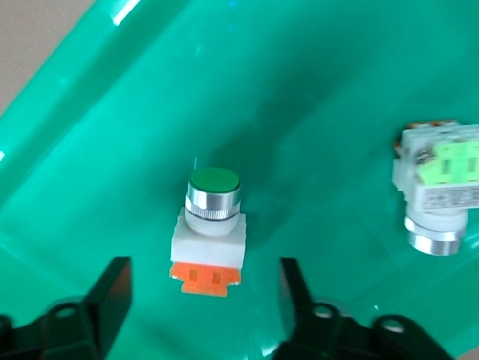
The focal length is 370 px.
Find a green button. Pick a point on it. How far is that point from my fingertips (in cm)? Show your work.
Where the fingertips would meet: pixel (205, 274), depth ~ 16.4 cm
Green button: pixel (213, 180), depth ~ 18.7 cm
Forward = object depth - fingertip depth = 18.7 - 16.4 = 2.3 cm
Right of the fingertips ~ 0.3 cm
Down from the fingertips ~ -3.9 cm
Straight-line distance = sqrt(forward**2 + right**2 + down**2) = sqrt(2.3**2 + 0.3**2 + (-3.9)**2) = 4.5 cm
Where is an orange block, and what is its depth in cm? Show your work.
Pixel: (201, 279)
Edge pixels: (171, 276), (239, 283)
Size in the image = sqrt((239 - 171)**2 + (283 - 276)**2) = 68 px
Physical size ~ 3.5 cm
Depth = focal length * physical size / size in the image = 370 * 3.5 / 68 = 19.0 cm
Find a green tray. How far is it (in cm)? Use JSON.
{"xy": [269, 43], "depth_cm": 17.7}
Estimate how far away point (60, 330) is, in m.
0.102
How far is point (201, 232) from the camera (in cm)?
18.5
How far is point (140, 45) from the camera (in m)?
0.170
